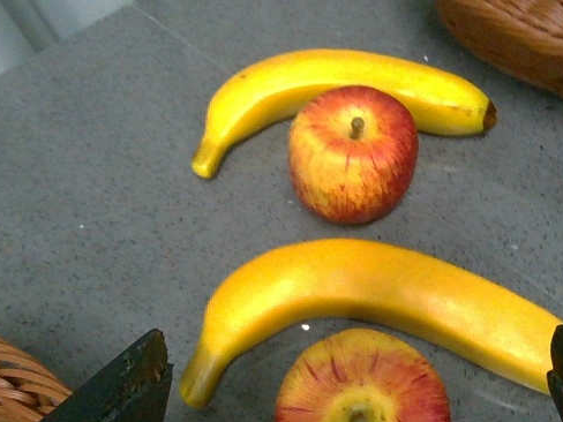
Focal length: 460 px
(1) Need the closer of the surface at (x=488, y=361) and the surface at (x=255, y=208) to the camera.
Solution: The surface at (x=488, y=361).
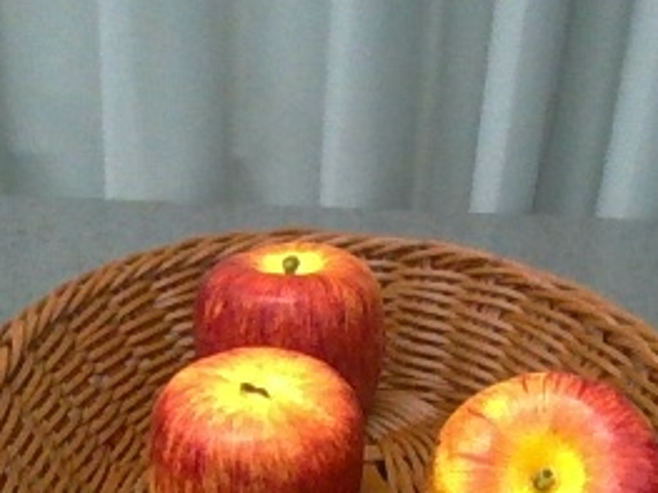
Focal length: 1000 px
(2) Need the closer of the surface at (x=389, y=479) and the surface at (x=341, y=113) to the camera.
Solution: The surface at (x=389, y=479).
